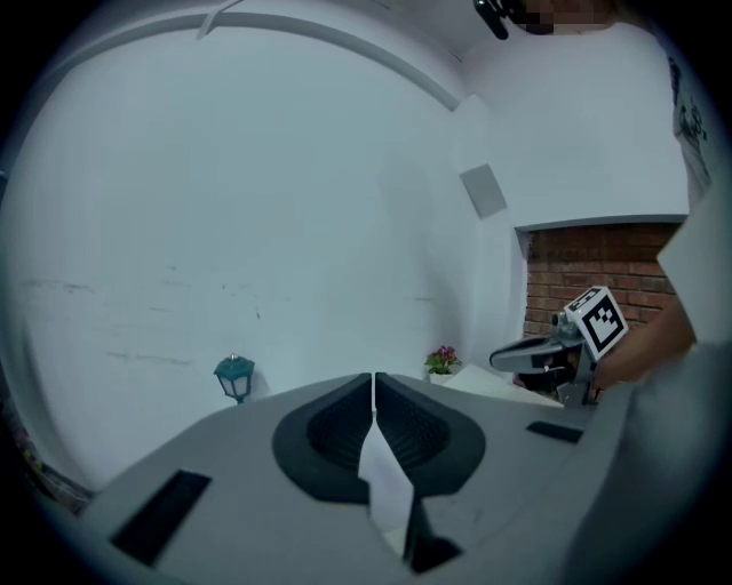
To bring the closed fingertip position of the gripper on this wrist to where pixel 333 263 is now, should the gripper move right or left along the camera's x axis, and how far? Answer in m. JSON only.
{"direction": "left", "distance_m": 0.095}

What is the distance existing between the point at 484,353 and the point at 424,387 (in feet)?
2.648

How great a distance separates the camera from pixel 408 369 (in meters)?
0.546

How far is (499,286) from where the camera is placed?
2.128ft

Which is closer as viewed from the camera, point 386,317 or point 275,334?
point 275,334

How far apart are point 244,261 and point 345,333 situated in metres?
0.296

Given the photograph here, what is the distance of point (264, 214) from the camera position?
1.091 ft

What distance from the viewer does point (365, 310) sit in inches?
18.17

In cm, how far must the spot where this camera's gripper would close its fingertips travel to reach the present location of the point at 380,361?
41.4

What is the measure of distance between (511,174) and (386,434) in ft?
3.413

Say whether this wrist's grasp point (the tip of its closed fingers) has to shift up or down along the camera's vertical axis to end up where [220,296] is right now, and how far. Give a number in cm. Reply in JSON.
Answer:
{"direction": "up", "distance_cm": 4.1}

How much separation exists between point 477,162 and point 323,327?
884mm

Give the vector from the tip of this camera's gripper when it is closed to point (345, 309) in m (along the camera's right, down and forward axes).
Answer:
(-0.066, -0.006, 0.326)

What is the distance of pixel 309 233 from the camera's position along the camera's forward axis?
1.259 ft

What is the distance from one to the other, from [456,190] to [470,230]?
189 millimetres

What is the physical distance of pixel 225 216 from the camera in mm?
293

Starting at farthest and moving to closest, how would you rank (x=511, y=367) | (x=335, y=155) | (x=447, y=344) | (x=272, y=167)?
(x=447, y=344), (x=335, y=155), (x=272, y=167), (x=511, y=367)

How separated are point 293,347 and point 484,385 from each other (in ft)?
1.721

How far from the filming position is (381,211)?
1.548ft

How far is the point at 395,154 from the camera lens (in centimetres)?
48.6

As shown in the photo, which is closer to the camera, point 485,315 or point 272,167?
point 272,167

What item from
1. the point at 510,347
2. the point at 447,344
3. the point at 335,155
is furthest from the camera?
the point at 447,344

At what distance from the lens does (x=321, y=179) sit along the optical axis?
1.268 ft

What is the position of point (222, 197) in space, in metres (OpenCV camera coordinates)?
(-0.322, -0.206, 0.284)

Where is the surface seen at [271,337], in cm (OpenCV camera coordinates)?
(-22.0, 10.7, 35.3)

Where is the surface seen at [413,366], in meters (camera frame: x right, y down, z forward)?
(0.153, 0.260, 0.554)

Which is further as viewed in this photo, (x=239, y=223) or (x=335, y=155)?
(x=335, y=155)
